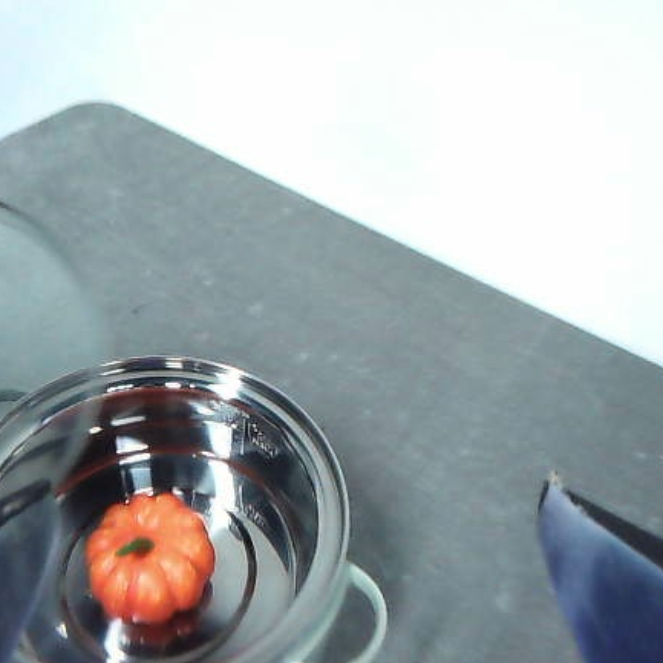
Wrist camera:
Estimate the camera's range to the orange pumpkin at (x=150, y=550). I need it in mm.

423

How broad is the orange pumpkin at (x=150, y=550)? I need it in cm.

7.6

